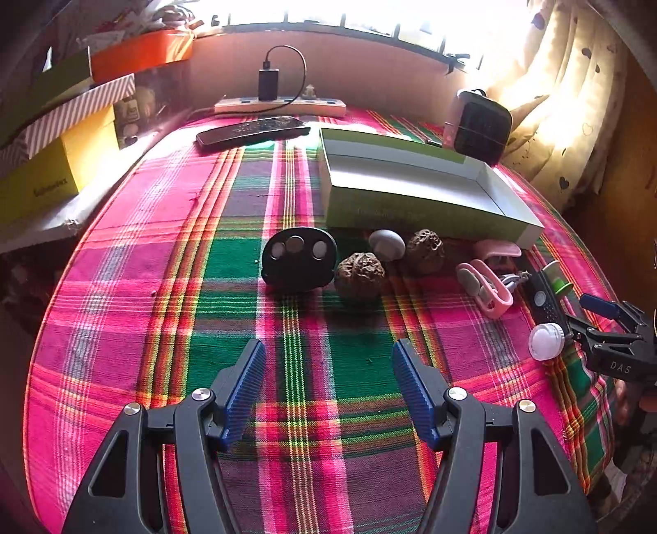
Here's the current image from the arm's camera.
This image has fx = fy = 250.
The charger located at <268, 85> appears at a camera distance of 36.8 centimetres.
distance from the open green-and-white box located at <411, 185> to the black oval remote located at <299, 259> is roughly 18.2 centimetres
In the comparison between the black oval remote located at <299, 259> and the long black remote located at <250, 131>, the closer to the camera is the black oval remote.
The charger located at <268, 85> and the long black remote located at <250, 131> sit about 18.4 centimetres from each other.
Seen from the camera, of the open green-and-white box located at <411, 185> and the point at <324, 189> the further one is the open green-and-white box located at <411, 185>.
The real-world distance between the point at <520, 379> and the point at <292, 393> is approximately 14.9 centimetres.
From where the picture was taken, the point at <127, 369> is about 10.1 centimetres away.
